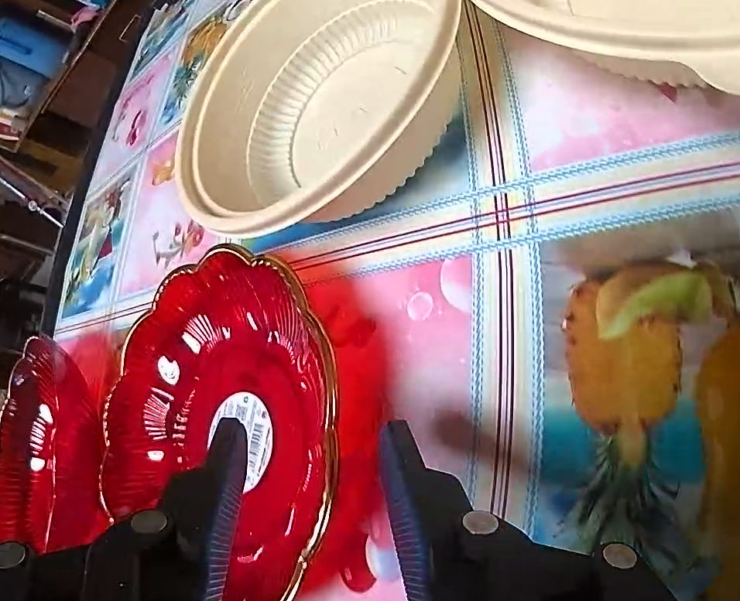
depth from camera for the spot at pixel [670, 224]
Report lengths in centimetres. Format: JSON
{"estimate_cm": 11.3}
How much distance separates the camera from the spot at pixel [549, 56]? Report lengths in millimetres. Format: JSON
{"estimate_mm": 149}
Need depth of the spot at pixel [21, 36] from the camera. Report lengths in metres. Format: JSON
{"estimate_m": 1.131}
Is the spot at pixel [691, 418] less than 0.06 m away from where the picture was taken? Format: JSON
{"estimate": false}
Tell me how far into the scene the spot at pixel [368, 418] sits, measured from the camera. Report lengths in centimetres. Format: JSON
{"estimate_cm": 15.4}
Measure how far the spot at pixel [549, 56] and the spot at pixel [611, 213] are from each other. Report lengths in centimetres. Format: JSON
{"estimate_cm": 6.7}
